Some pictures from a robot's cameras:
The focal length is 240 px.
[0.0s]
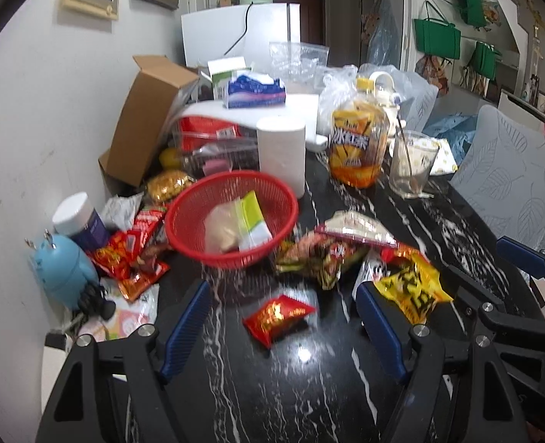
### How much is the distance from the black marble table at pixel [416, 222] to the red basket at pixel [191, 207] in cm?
37.0cm

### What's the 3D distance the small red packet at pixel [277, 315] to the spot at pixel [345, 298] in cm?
9.3cm

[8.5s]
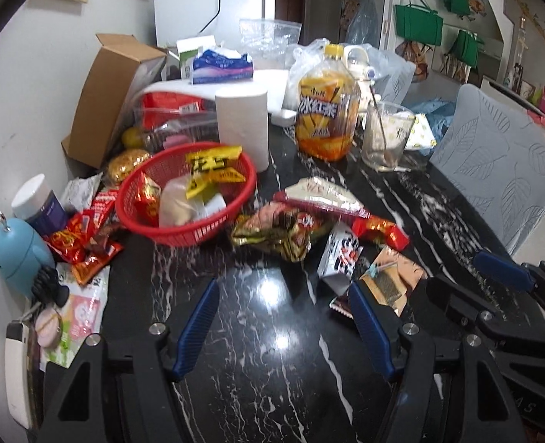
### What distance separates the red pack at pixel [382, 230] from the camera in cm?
25.2cm

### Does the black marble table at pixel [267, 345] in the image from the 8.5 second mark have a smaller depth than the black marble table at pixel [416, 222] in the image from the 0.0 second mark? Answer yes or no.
Yes

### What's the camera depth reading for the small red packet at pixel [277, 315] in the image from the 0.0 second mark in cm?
21.9cm

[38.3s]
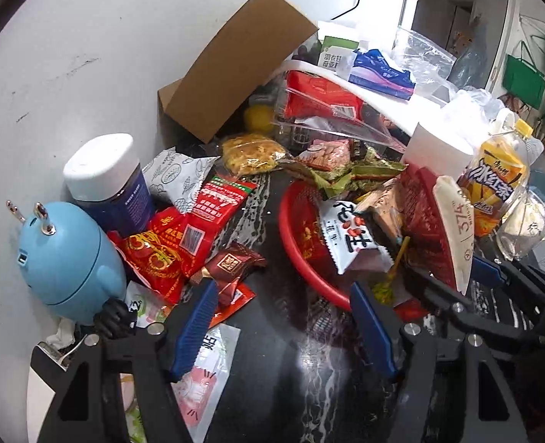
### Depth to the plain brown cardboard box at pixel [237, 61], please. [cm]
23.9cm

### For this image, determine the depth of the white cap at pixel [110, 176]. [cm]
15.8cm

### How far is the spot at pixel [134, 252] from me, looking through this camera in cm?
18.2cm

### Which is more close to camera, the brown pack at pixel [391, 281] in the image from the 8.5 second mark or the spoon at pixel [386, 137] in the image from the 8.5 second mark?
The brown pack

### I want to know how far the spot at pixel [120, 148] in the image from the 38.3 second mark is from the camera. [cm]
16.7cm

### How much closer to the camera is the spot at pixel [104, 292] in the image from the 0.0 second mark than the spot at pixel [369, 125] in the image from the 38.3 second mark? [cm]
8.6cm

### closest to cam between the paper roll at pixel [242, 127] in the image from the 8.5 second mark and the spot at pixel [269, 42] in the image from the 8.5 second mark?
The paper roll at pixel [242, 127] in the image from the 8.5 second mark

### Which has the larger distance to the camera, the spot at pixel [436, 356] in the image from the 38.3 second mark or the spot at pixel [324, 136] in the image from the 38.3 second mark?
The spot at pixel [324, 136] in the image from the 38.3 second mark

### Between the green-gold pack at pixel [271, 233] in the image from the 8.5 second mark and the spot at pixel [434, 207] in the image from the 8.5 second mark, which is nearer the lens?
The green-gold pack at pixel [271, 233] in the image from the 8.5 second mark

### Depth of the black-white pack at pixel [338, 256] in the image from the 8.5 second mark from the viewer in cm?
21.8cm

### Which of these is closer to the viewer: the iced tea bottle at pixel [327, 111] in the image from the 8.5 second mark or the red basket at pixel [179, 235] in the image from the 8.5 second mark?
The red basket

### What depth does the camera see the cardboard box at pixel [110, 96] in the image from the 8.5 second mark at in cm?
29.3cm

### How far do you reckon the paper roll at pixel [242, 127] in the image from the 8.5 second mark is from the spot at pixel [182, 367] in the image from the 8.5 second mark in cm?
30.5cm

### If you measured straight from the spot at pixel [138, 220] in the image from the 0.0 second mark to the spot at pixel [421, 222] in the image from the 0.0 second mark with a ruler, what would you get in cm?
49.7cm

